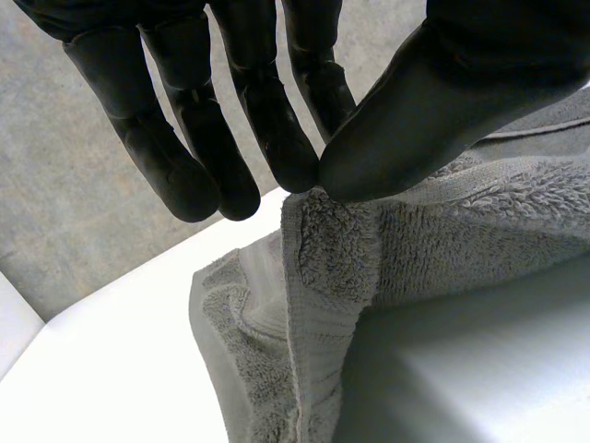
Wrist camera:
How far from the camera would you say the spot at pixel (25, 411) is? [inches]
~14.7 inches

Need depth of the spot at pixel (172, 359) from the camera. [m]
~0.330 metres

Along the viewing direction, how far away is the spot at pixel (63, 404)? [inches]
~13.7 inches

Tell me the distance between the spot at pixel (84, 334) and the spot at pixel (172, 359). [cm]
~25.8 centimetres

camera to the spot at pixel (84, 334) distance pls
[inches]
~19.9 inches

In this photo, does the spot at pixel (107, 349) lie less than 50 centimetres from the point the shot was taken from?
yep

